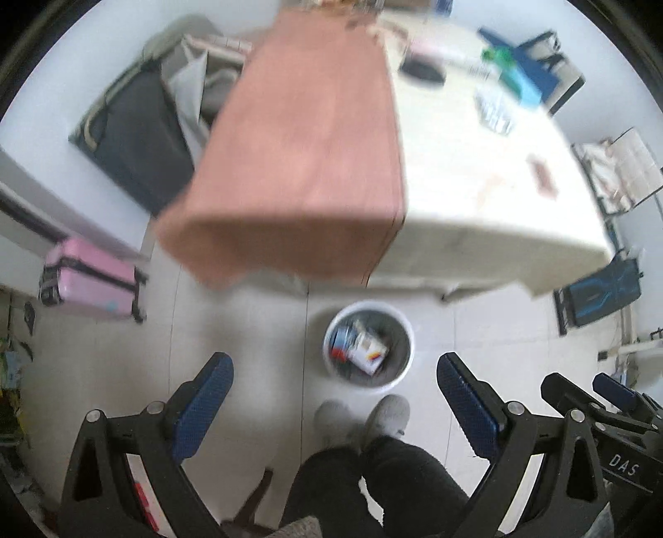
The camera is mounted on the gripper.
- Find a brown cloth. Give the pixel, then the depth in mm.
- column 298, row 145, 283 mm
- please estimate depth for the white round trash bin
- It's roughly 740 mm from the lens.
